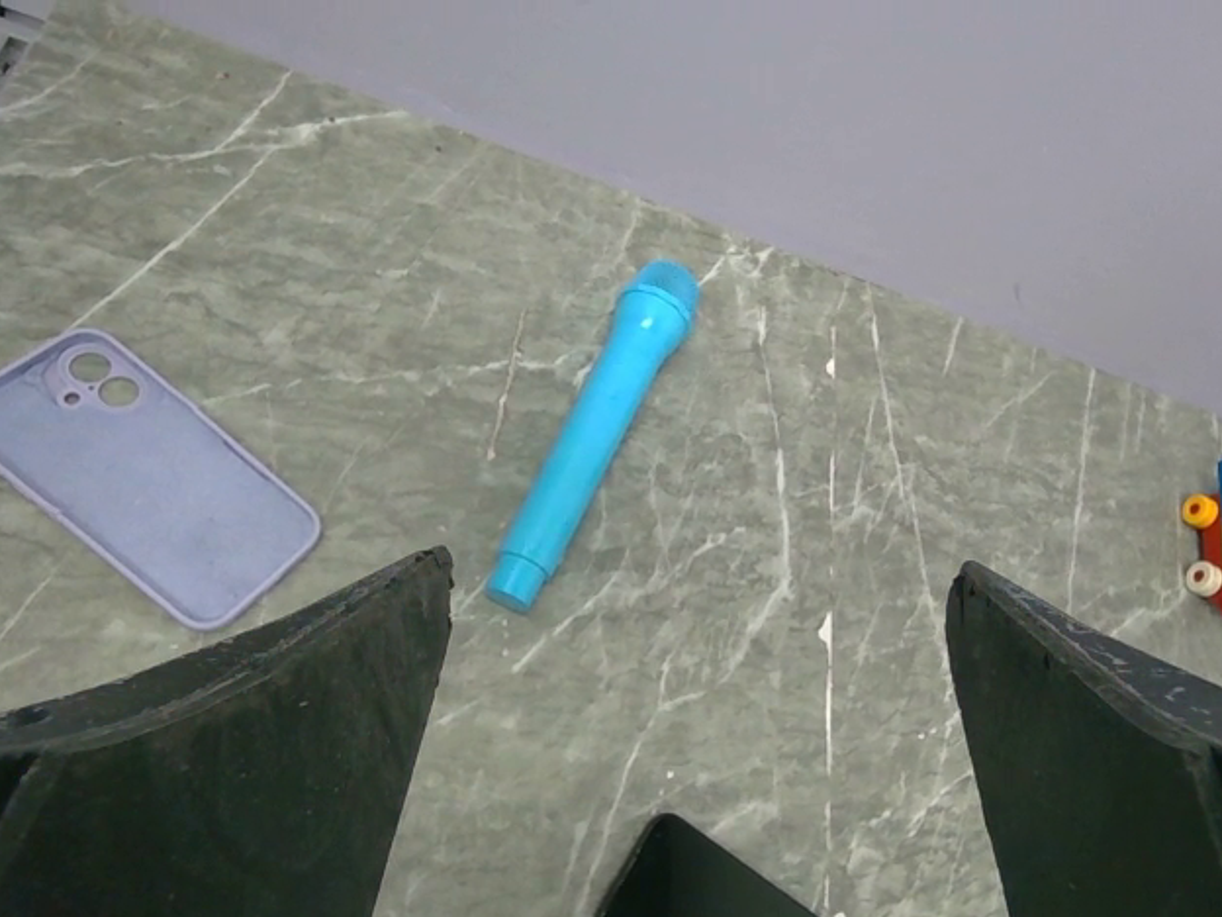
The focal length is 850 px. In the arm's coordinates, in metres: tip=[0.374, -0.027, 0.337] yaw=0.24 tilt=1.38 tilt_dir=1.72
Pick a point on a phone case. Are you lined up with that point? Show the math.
Phone case: pixel (102, 445)
Where the gripper would land, going straight down: (426, 780)
Offset right in the picture ~ -0.172 m
Offset up in the picture ~ 0.137 m
Picture right, in the arm's axes = (cos(yaw), sin(yaw)) = (cos(0.24), sin(0.24)) = (0.971, 0.238)
Picture up, in the arm's axes = (-sin(yaw), cos(yaw)) = (-0.238, 0.971)
Move = offset right * picture right + offset up * picture up = -0.172 * (0.971, 0.238) + 0.137 * (-0.238, 0.971) = (-0.200, 0.092) m
Target = tip + move = (0.374, -0.027) + (-0.200, 0.092) = (0.174, 0.065) m
Length of the move = sqrt((-0.200)**2 + 0.092**2) = 0.220 m
Lined up (within 0.02 m)? 0.220 >= 0.02, so no
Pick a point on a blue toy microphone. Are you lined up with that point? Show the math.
Blue toy microphone: pixel (657, 298)
Where the gripper would land, going straight down: (426, 780)
Offset right in the picture ~ 0.080 m
Offset up in the picture ~ 0.278 m
Picture right, in the arm's axes = (cos(yaw), sin(yaw)) = (cos(0.24), sin(0.24)) = (0.971, 0.238)
Picture up, in the arm's axes = (-sin(yaw), cos(yaw)) = (-0.238, 0.971)
Move = offset right * picture right + offset up * picture up = 0.080 * (0.971, 0.238) + 0.278 * (-0.238, 0.971) = (0.012, 0.289) m
Target = tip + move = (0.374, -0.027) + (0.012, 0.289) = (0.386, 0.262) m
Length of the move = sqrt(0.012**2 + 0.289**2) = 0.289 m
Lined up (within 0.02 m)? 0.289 >= 0.02, so no
